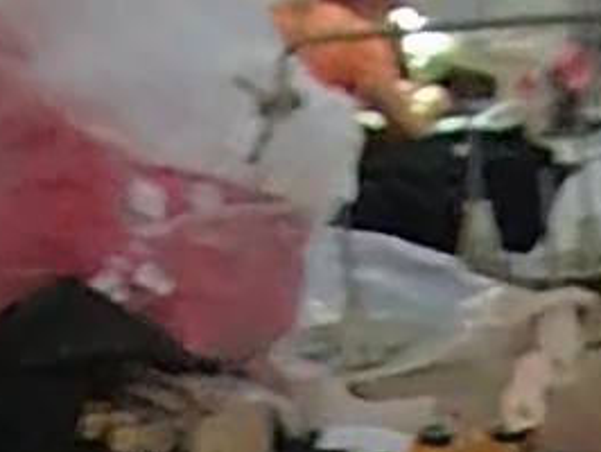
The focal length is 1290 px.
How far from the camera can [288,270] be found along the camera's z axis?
123.0 centimetres

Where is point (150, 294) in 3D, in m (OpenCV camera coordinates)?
(-0.138, 0.064, 1.199)

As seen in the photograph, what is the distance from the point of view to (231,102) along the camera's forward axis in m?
1.119

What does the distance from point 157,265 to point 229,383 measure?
247 millimetres

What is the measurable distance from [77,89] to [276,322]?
302mm

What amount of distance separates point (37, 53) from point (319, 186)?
30.0cm

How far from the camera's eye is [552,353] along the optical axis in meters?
0.921

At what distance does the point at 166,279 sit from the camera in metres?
1.209

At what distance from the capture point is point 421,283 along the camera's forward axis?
1.653m

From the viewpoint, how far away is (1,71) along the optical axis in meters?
1.317

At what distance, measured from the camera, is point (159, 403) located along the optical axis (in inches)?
36.73

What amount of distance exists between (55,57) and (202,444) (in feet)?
1.664

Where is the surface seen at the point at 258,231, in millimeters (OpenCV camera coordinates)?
(-39, 6, 1225)

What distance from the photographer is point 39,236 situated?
3.875 ft

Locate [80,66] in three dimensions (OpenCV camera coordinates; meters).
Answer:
(-0.209, -0.151, 1.267)

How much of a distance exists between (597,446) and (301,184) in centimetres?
37.8

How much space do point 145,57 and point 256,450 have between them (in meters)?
0.429

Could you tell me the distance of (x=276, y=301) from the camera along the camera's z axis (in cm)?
119.0
